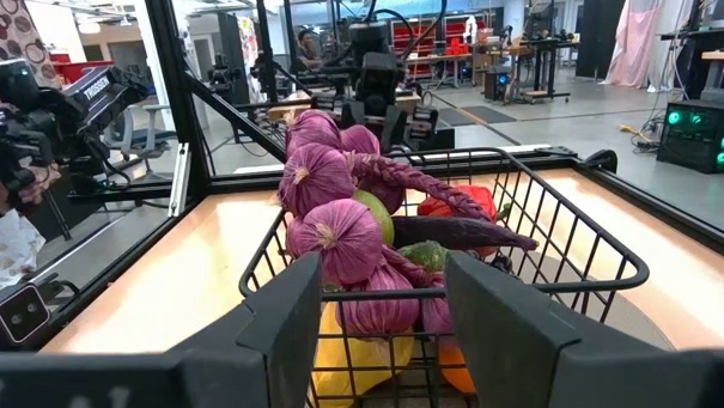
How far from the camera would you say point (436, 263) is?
Around 26.1 centimetres
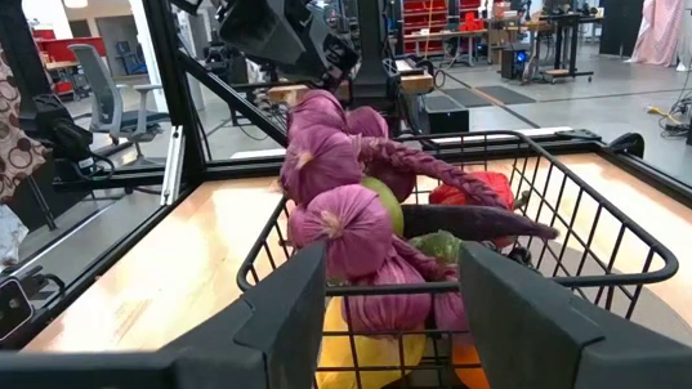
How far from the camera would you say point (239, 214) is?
Around 63.8 centimetres
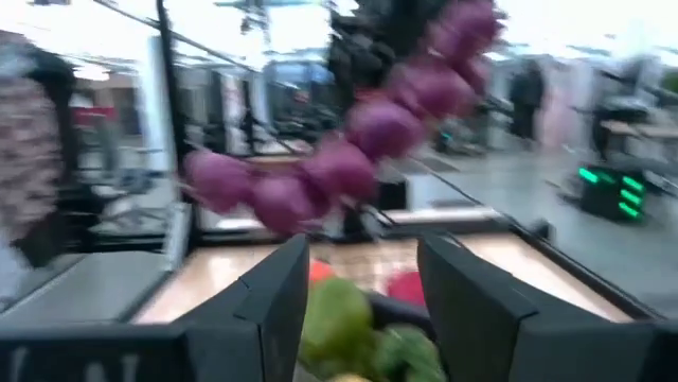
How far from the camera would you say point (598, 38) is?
Around 418.7 centimetres
